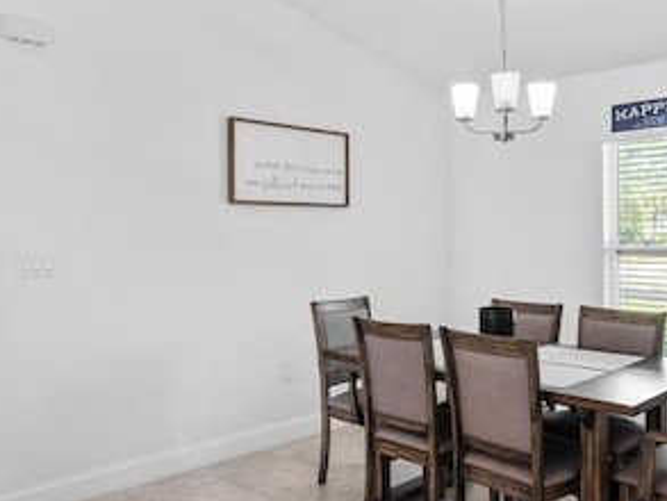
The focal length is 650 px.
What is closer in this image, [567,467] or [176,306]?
[567,467]

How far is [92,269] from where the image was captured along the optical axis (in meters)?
3.47

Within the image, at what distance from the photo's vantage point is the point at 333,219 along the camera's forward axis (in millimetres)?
4485

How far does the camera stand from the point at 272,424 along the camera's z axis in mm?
4173

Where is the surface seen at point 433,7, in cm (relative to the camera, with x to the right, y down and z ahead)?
(63, -148, 399)

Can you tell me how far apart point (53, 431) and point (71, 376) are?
270 millimetres

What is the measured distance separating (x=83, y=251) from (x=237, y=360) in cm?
111

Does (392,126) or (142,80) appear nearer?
(142,80)

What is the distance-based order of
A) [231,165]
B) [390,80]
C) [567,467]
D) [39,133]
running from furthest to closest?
[390,80], [231,165], [39,133], [567,467]

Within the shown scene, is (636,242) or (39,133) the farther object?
(636,242)

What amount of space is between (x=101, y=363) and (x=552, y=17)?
3164 mm

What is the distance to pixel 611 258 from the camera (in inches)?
166

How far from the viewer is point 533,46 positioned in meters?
4.15

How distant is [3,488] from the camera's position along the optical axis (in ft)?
10.5

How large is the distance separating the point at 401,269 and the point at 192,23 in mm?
2221

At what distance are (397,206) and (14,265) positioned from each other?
102 inches

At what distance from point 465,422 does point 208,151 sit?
7.36ft

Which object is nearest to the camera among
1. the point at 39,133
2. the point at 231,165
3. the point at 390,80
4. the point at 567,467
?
the point at 567,467

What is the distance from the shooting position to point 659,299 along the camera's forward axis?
13.1ft

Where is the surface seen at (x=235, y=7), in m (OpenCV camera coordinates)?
(-0.56, -1.43, 3.99)

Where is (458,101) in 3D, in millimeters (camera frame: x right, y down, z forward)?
(564, -658, 2863)

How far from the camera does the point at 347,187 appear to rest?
453 centimetres

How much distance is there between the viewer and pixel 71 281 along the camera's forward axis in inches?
134
